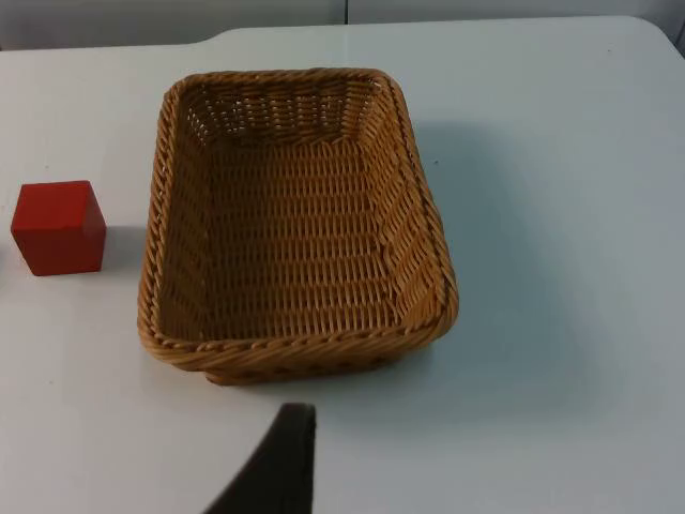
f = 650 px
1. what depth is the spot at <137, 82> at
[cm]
66.8 centimeters
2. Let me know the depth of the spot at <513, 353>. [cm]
46.1 centimeters
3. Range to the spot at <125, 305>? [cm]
48.4 centimeters
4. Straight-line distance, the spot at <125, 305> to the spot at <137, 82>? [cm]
28.9 centimeters
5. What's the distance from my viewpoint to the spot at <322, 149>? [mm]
597 millimeters
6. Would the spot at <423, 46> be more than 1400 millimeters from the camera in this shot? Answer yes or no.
no
